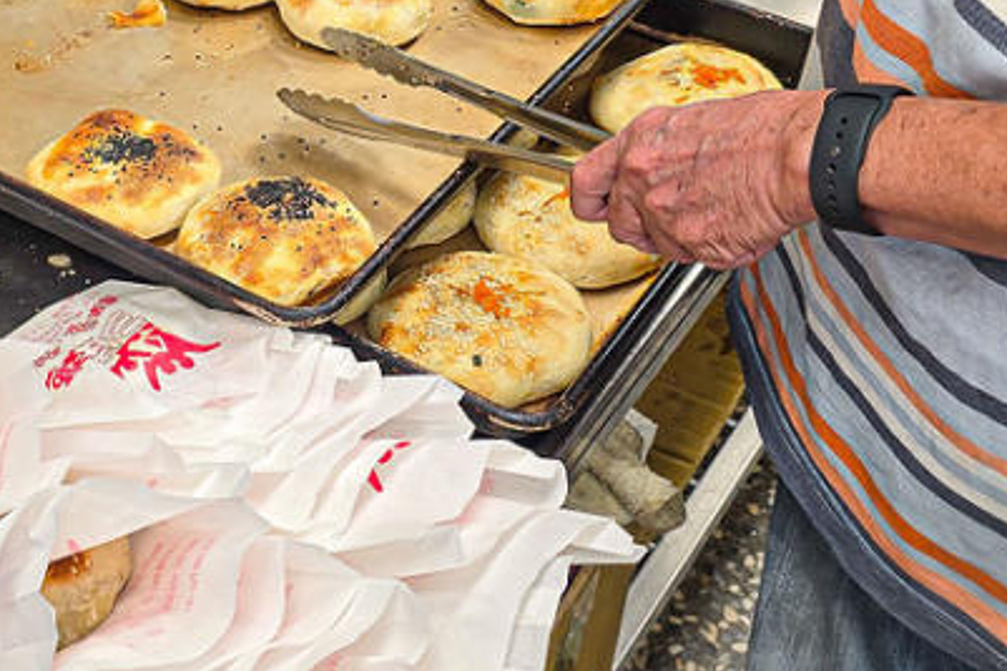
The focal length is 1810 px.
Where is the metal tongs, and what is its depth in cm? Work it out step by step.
Location: (450, 89)
Edges: (280, 89), (591, 149)
Apparent span = √((591 − 280)² + (149 − 89)²) = 317 px
Physical span ≈ 18.8 cm
Distance = focal length × physical span / apparent span = 1810 × 18.8 / 317 = 107.3 cm
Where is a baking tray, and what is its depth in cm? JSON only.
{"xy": [209, 49], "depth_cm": 126.7}
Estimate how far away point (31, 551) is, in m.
0.775
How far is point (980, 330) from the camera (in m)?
0.816
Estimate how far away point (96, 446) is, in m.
0.839
